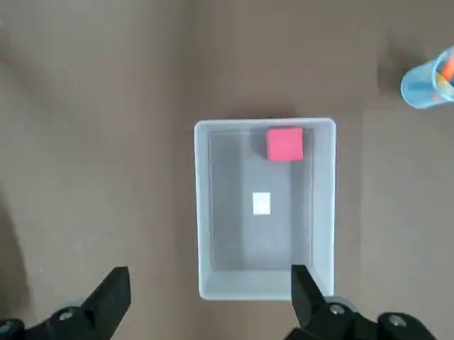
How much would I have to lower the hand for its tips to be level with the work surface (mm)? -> 420
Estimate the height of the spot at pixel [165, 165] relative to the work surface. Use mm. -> 0
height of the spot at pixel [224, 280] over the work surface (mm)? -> 45
